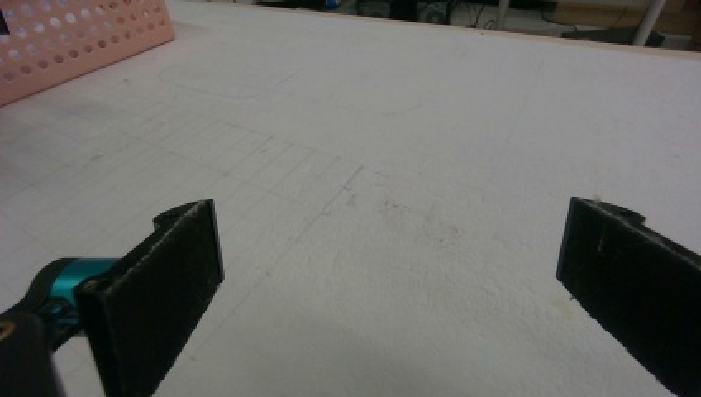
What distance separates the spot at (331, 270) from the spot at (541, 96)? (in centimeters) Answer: 22.4
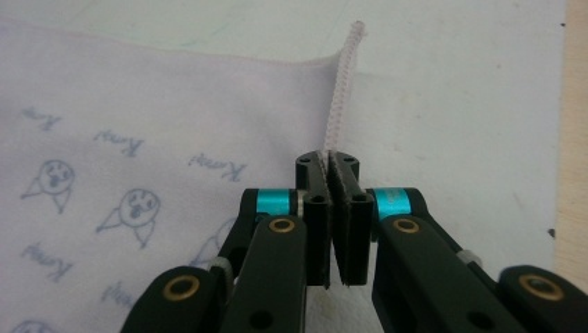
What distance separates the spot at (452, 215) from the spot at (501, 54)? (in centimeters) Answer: 10.1
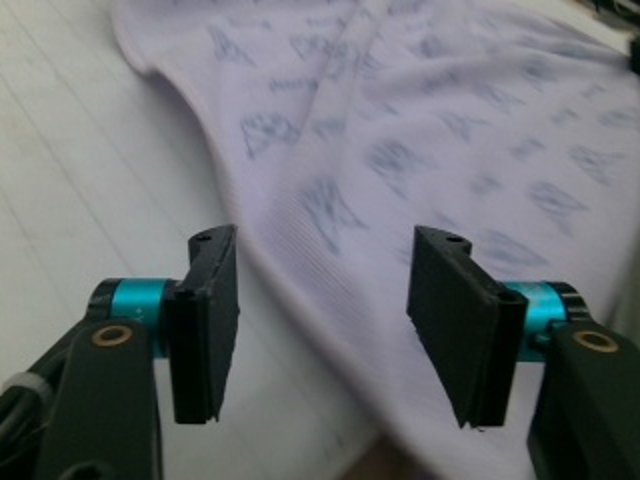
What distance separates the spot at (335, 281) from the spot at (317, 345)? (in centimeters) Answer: 2.0
